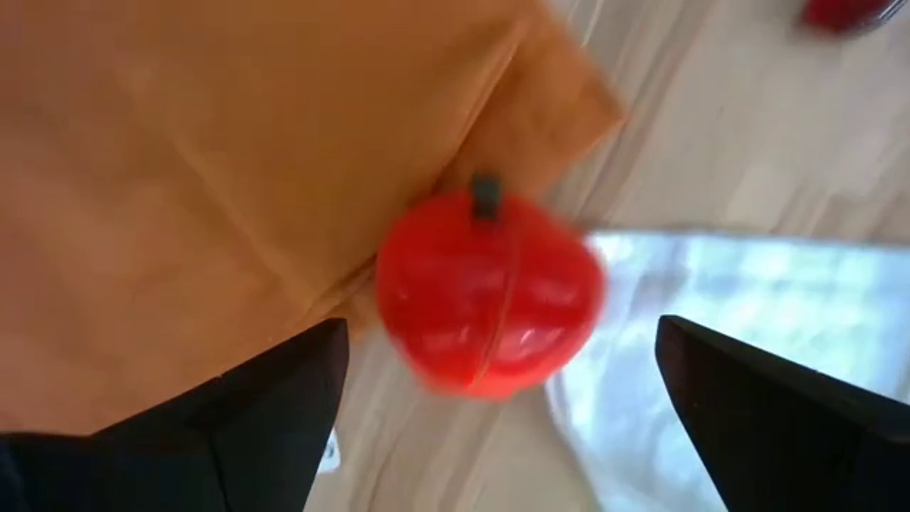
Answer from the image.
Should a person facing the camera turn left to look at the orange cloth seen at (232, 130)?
no
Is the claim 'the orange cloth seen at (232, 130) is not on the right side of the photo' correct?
yes
